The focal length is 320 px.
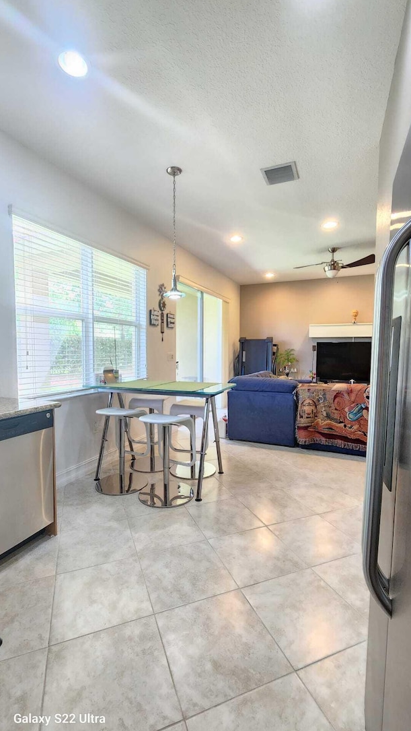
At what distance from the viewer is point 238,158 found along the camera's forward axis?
8.36 ft

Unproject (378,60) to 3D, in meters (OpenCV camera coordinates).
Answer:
(0.90, -1.59, 1.69)

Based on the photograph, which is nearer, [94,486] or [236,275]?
[94,486]

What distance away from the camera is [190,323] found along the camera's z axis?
6.18 metres

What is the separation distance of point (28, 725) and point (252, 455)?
2.83 meters

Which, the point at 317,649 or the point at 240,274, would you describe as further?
the point at 240,274

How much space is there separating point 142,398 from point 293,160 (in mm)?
2477

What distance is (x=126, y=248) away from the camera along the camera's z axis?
11.6ft

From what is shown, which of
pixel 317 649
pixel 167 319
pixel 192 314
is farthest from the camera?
pixel 192 314

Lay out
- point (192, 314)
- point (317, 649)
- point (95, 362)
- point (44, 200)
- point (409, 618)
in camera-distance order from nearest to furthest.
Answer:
point (409, 618)
point (317, 649)
point (44, 200)
point (95, 362)
point (192, 314)

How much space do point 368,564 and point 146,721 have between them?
0.99 metres

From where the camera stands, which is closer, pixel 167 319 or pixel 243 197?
pixel 243 197

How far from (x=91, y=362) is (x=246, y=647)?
100 inches

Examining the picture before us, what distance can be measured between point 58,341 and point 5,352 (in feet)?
1.81

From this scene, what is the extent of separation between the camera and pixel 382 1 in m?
1.40

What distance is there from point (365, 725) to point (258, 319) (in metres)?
6.74

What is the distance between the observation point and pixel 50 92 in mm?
1882

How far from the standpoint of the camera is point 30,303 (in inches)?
97.6

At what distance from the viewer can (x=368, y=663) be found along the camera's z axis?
994 mm

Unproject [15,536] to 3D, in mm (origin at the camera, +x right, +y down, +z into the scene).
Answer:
(-1071, 964, 1760)

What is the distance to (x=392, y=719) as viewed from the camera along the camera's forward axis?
615 millimetres

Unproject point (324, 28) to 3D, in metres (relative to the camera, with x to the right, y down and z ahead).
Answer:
(0.56, -1.60, 1.53)

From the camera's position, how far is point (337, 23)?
4.94ft
